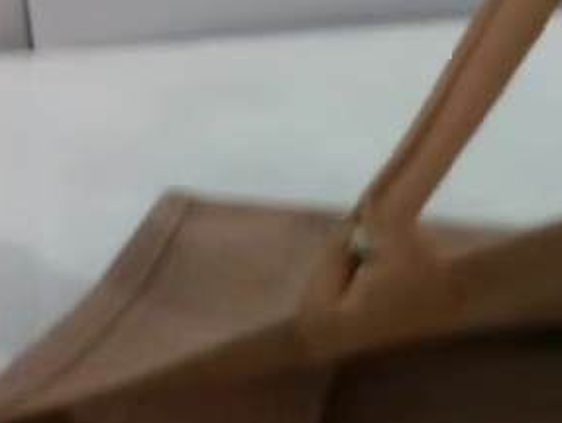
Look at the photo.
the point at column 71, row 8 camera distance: 79.9 centimetres.
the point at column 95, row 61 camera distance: 77.2 centimetres.
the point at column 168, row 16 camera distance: 81.9 centimetres.
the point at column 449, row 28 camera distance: 83.4 centimetres.
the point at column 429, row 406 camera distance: 38.1 centimetres.
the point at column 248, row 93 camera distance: 71.3 centimetres.
